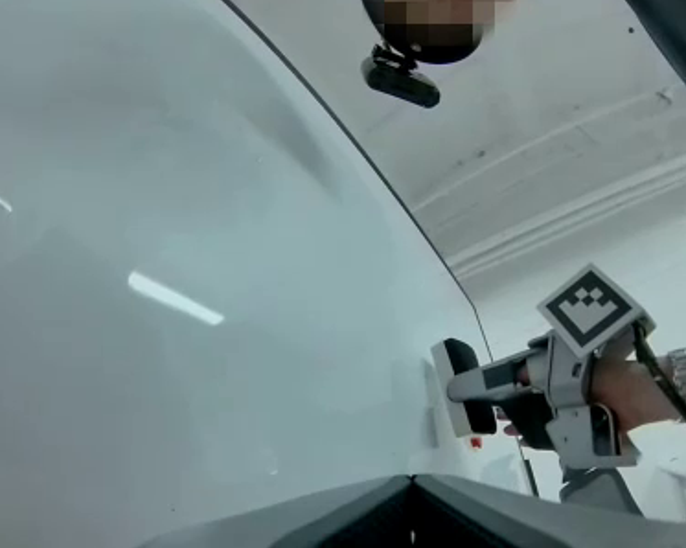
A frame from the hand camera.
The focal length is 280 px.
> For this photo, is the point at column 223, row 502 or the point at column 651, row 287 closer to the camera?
the point at column 223, row 502
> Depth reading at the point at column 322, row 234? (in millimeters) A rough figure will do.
249 mm
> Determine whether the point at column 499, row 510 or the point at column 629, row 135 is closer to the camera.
the point at column 499, row 510
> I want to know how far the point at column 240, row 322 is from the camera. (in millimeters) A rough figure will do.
133 mm
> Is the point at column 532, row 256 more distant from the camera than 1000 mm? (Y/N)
Y
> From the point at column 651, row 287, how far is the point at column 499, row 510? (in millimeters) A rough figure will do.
3016 mm
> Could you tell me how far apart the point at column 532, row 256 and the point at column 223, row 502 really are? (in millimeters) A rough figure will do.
2971 mm
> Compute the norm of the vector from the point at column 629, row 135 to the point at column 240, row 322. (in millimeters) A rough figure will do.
3532 mm
